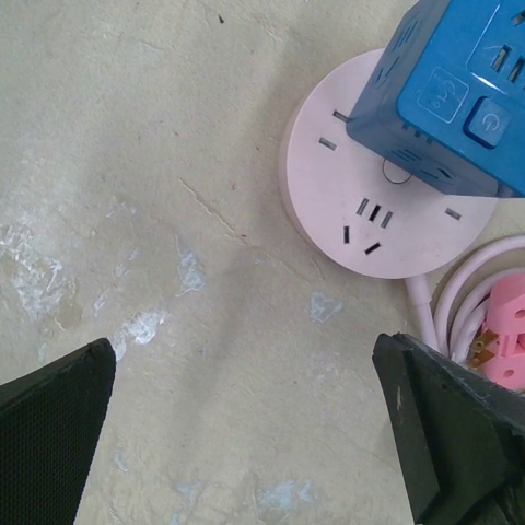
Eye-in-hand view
In the picture, is moving to the blue cube socket from the centre a move away from or towards the right edge? -> Towards.
Which image half, right or left, should the arm drop a lid in so it is on the other side from the blue cube socket? -> Left.
